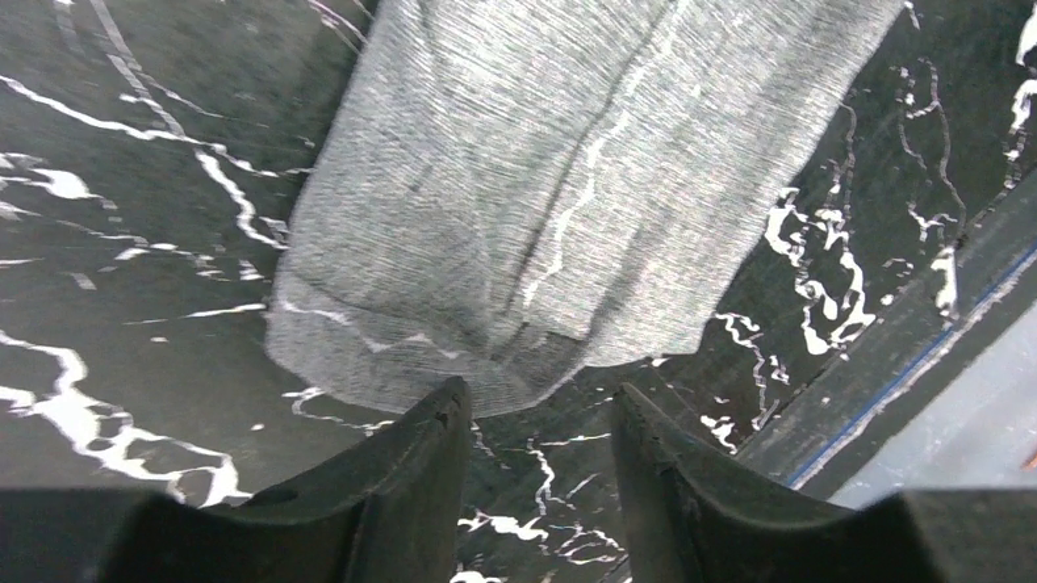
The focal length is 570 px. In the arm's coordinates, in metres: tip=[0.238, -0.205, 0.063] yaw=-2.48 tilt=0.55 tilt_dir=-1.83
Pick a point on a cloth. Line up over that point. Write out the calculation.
Cloth: pixel (571, 143)
Where the gripper would land: (494, 329)
Gap right in the picture ≈ 0.026 m
Gap up in the picture ≈ 0.052 m
Picture right, in the arm's axes = (cos(yaw), sin(yaw)) = (cos(-2.48), sin(-2.48)) = (-0.789, -0.614)
Picture up, in the arm's axes = (-sin(yaw), cos(yaw)) = (0.614, -0.789)
Move = gap right × picture right + gap up × picture up = 0.026 × (-0.789, -0.614) + 0.052 × (0.614, -0.789) = (0.011, -0.057) m
Goal = tip + move = (0.238, -0.205) + (0.011, -0.057) = (0.249, -0.262) m
Distance to move = √(0.011² + (-0.057)²) = 0.058 m
Lined up already (within 0.02 m)? 0.058 ≥ 0.02, so no
